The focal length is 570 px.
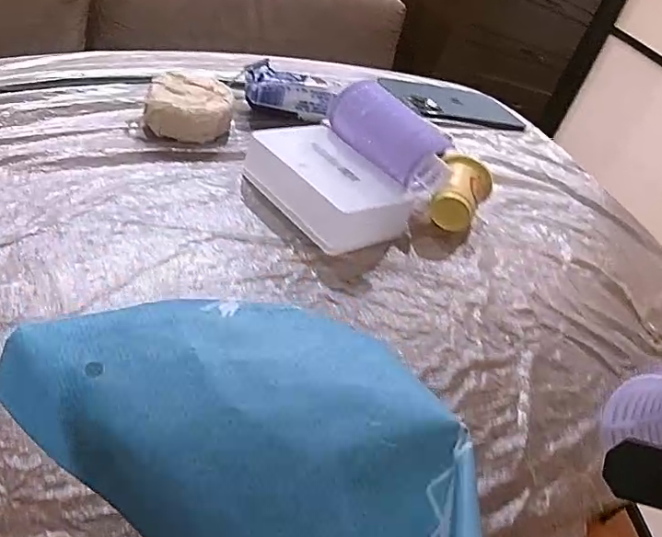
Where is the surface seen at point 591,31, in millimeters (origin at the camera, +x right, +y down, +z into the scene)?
(589, -581, 1139)

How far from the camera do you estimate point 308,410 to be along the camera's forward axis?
7.6 centimetres

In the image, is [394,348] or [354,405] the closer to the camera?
[354,405]

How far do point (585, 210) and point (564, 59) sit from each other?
195.4 cm

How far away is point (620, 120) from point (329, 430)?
4.270 feet

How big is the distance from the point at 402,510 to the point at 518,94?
226.3cm

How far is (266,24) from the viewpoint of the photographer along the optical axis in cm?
165.1

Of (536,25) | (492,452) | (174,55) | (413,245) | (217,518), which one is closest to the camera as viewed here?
(217,518)

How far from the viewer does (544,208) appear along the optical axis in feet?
1.321

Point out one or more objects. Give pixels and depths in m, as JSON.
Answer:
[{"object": "blue paper bag", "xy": [264, 468], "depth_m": 0.070}, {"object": "wrapper", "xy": [286, 95], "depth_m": 0.367}]

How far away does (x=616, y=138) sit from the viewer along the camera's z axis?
3.790ft

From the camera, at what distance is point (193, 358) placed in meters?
0.078

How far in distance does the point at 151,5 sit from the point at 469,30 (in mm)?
1036

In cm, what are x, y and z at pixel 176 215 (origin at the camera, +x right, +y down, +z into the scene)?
(-7.5, -2.8, 27.0)

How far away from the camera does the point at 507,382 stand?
0.245 meters

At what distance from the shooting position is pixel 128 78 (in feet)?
1.265

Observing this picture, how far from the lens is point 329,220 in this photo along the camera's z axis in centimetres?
26.9

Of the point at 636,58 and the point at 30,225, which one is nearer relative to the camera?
the point at 30,225
